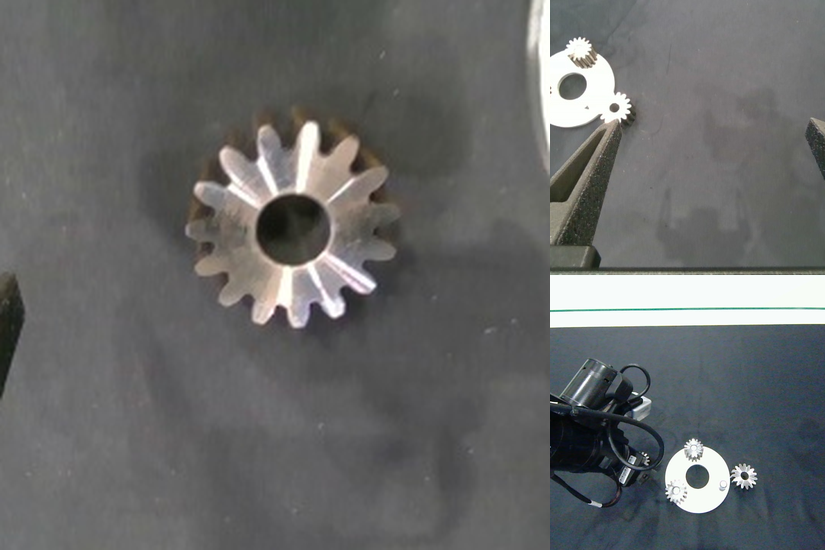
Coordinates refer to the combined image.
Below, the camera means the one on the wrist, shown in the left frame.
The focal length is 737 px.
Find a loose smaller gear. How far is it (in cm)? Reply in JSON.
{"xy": [288, 225], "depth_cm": 15.5}
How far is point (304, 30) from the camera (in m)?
0.156
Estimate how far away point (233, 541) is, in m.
0.214
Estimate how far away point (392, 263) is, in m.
0.179
